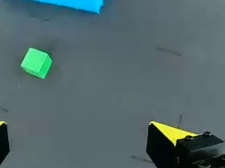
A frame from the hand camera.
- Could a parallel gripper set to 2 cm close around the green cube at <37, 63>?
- No
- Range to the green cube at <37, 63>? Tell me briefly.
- Roughly 25.5 cm from the viewpoint.
